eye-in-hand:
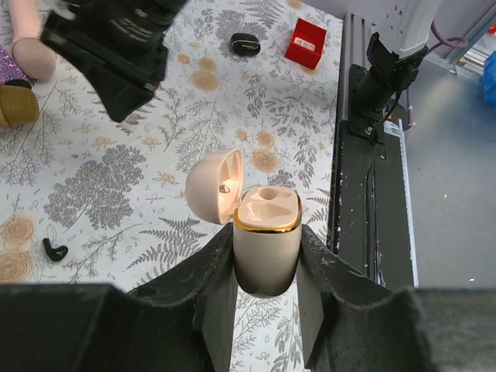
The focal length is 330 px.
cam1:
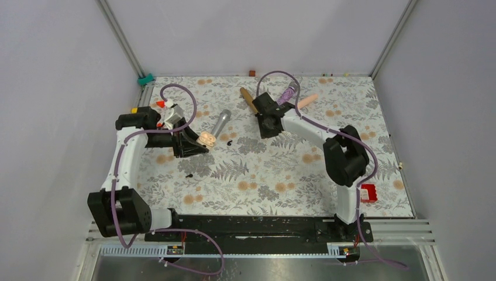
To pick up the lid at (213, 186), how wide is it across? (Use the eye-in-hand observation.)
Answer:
2.0 centimetres.
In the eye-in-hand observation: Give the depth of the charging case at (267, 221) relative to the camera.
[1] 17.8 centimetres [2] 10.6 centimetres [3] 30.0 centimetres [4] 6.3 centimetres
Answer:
2
